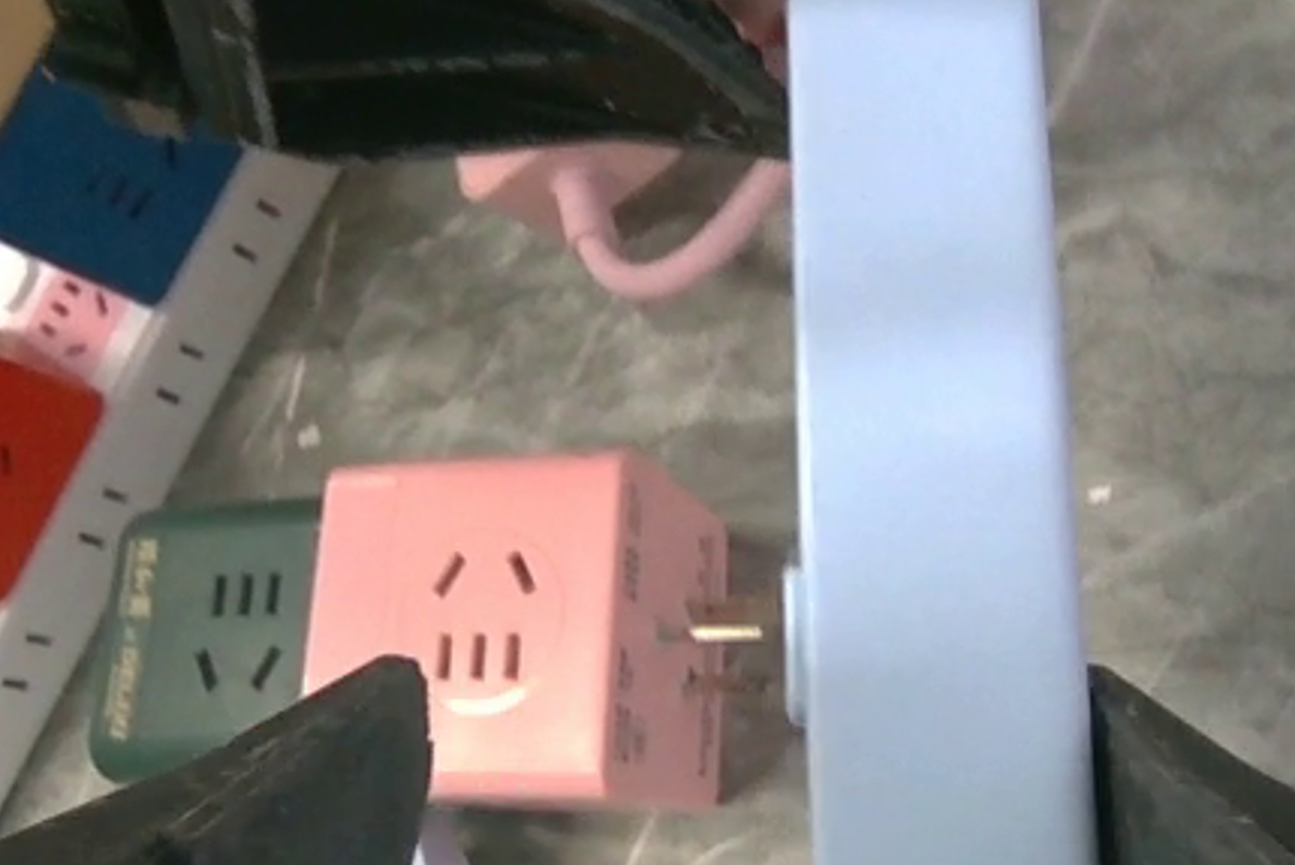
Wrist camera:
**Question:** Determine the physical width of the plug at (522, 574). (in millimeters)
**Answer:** 66

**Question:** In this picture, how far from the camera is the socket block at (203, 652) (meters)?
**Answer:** 0.249

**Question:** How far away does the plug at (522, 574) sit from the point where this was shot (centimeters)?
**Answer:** 22.3

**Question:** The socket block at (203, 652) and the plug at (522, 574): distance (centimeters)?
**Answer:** 7.4

